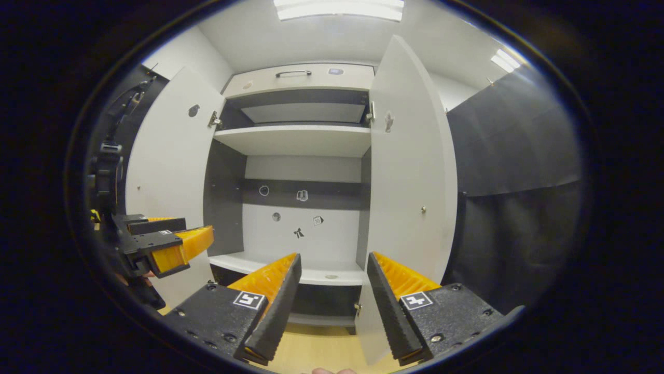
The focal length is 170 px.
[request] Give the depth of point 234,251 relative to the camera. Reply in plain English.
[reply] 57 centimeters or so.
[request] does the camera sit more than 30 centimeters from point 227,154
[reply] yes
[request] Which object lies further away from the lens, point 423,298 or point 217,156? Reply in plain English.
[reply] My answer is point 217,156.
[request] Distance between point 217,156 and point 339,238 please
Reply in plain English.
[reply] Close to 60 centimeters.
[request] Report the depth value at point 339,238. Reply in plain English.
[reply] Close to 69 centimeters.
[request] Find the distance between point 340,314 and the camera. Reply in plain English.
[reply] I'd estimate 51 centimeters.
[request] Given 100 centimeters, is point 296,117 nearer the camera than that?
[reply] yes
